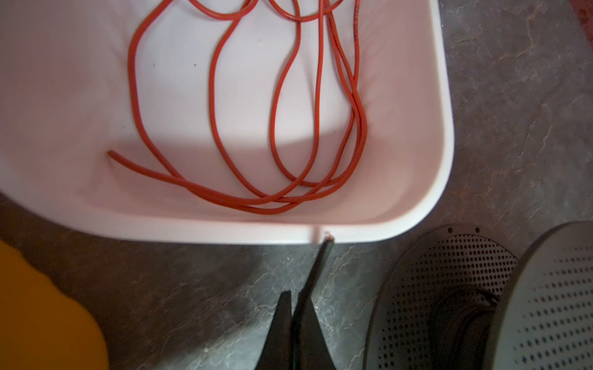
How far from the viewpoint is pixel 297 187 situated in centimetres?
13.2

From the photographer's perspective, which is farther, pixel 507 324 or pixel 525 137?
pixel 525 137

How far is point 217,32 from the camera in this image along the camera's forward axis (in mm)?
136

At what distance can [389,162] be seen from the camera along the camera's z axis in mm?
114

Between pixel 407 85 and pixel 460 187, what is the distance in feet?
0.390

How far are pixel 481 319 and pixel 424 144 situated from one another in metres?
0.130

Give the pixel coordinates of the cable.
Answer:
(318, 265)

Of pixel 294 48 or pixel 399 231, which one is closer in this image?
pixel 399 231

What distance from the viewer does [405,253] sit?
0.497 feet

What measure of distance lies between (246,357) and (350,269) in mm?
76

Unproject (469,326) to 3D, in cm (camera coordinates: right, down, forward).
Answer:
(11.9, 9.1, 14.1)

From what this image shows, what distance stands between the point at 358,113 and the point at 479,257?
0.489 ft

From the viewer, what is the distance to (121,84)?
107 millimetres

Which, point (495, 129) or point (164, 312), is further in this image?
point (495, 129)

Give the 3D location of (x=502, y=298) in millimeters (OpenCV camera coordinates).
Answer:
(87, 45, 87)

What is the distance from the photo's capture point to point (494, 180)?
19.4cm

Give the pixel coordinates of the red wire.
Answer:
(355, 31)

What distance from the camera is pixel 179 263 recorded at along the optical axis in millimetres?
111

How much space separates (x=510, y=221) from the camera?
191mm

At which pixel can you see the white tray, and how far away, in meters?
(445, 128), 0.092 meters
